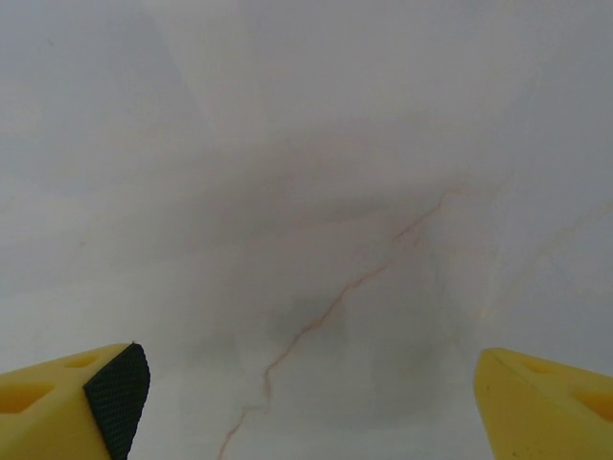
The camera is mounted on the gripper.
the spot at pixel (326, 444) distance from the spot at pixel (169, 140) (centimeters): 14
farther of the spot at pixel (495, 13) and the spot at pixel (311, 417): spot at pixel (495, 13)
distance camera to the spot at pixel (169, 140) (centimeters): 16
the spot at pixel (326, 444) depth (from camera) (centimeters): 13
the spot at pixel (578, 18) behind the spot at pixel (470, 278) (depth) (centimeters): 3
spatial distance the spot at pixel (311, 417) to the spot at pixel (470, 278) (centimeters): 8
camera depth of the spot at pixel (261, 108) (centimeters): 16
